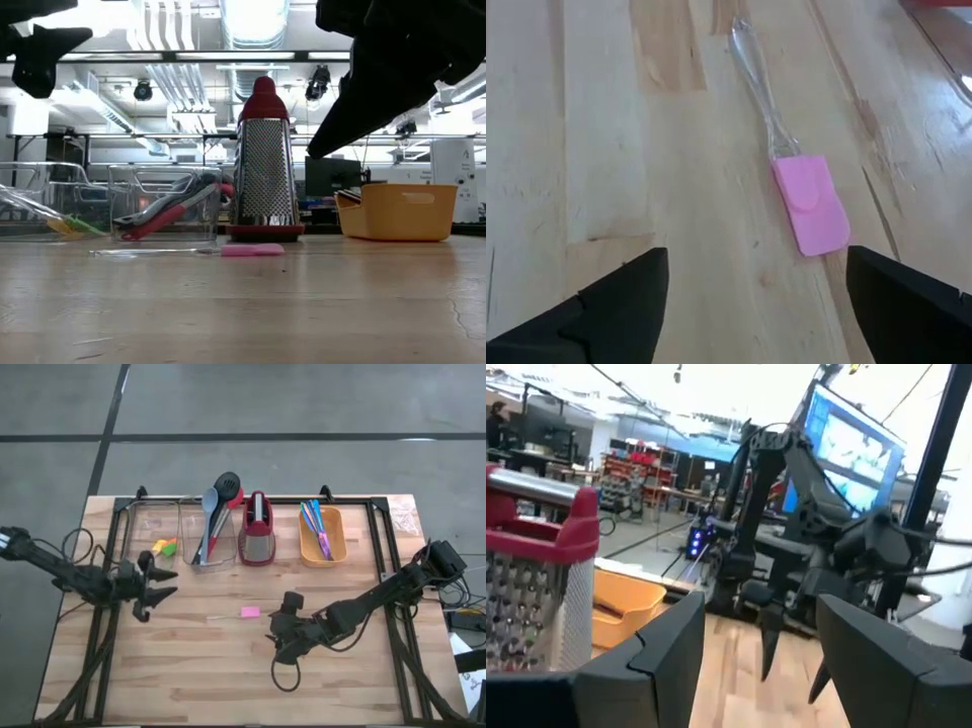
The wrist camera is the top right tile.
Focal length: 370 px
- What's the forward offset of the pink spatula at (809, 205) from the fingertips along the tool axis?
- roughly 4.0 in
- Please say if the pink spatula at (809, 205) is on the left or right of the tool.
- right
